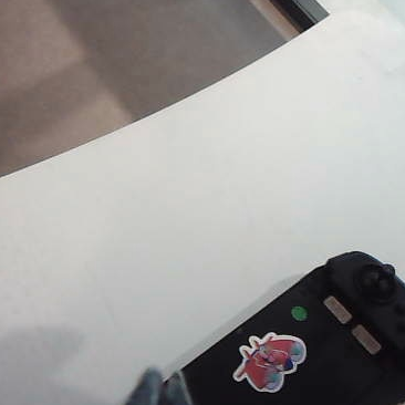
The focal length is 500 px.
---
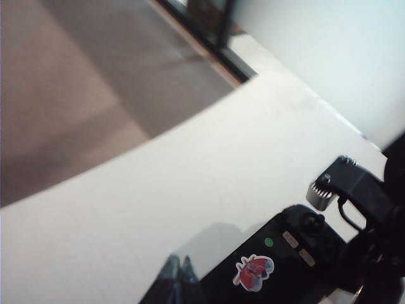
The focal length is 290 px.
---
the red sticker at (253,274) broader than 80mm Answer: no
